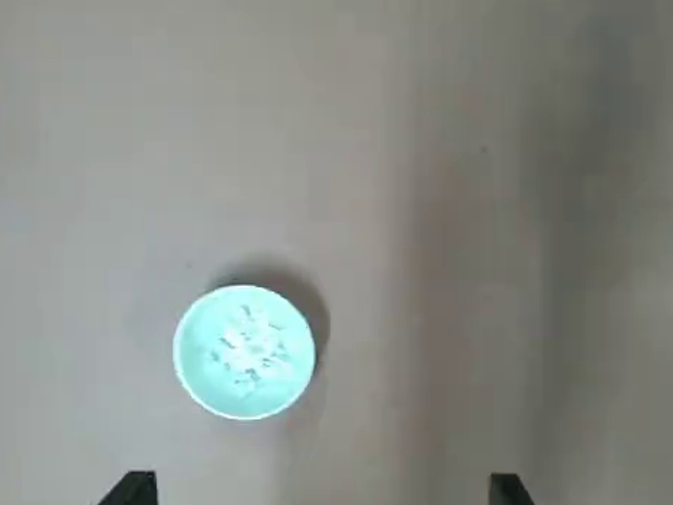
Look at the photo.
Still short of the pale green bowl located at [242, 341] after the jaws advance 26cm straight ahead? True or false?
True.

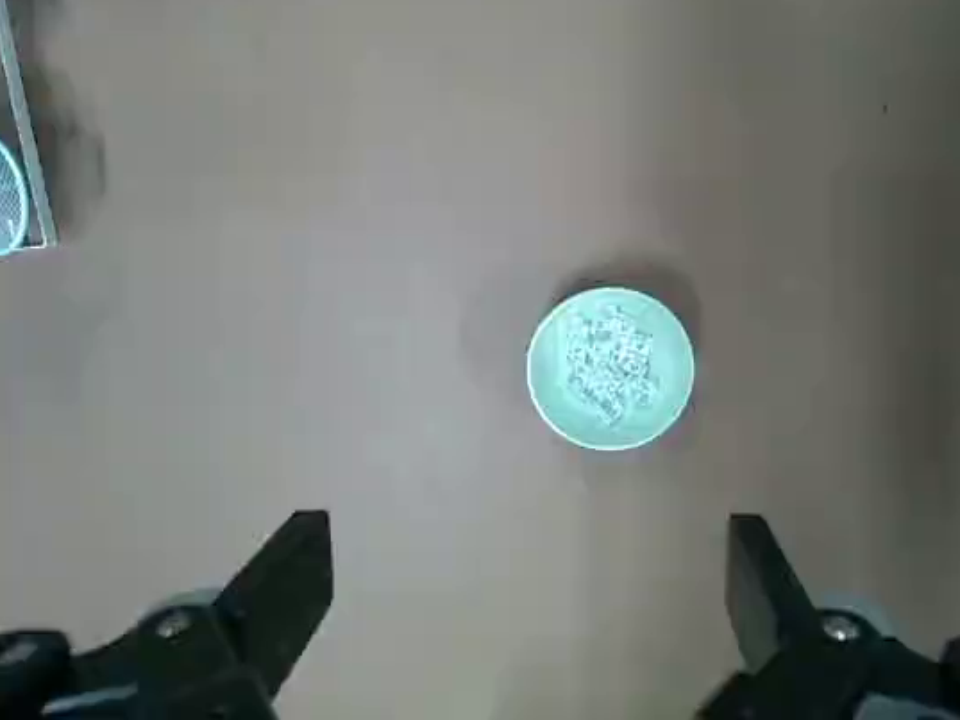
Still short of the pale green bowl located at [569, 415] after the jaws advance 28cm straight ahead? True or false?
True.

